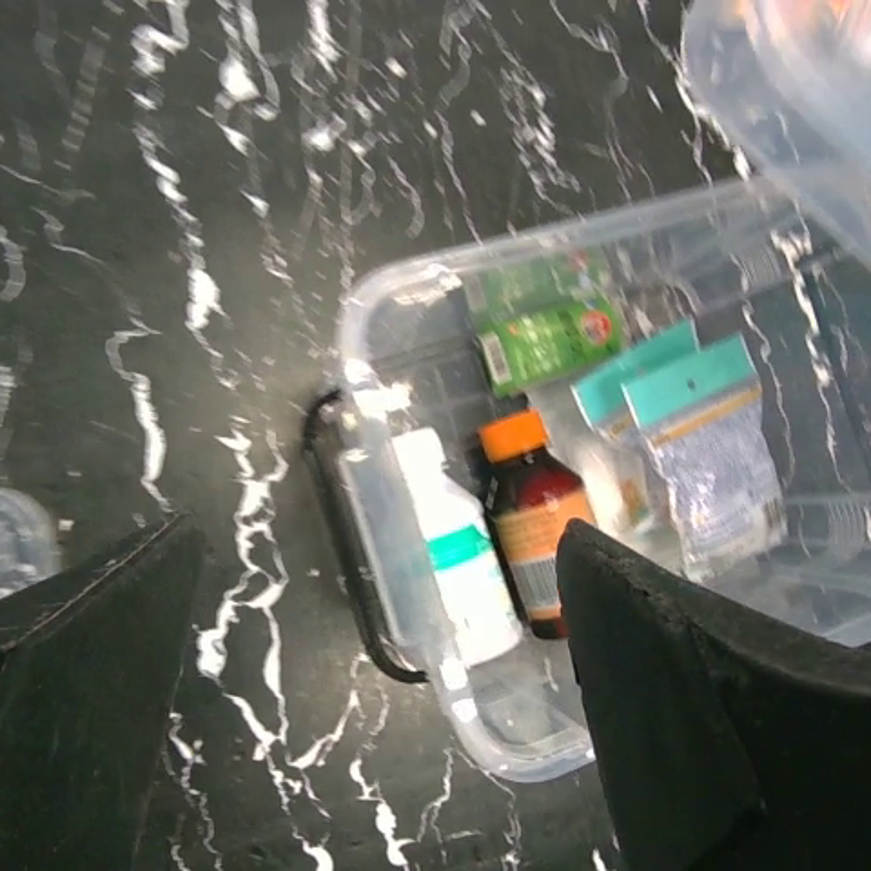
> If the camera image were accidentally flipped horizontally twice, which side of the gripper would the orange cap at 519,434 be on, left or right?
right
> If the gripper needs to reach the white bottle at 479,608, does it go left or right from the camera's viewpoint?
right
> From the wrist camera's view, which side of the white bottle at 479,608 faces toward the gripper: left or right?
left
